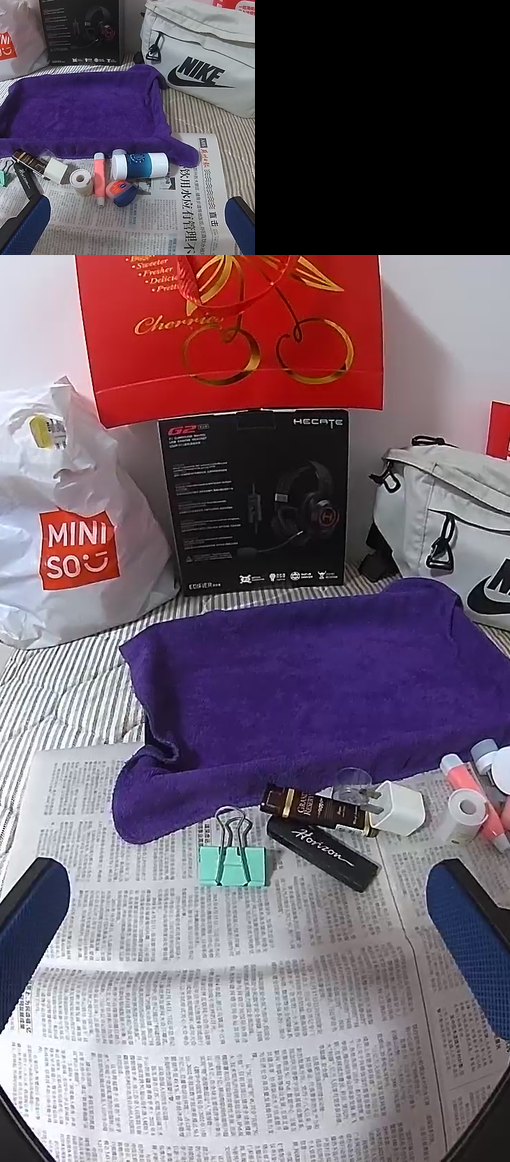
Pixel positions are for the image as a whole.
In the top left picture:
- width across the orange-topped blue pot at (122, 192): 1.5 inches
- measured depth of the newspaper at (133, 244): 9.2 inches
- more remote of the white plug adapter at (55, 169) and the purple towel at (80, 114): the purple towel
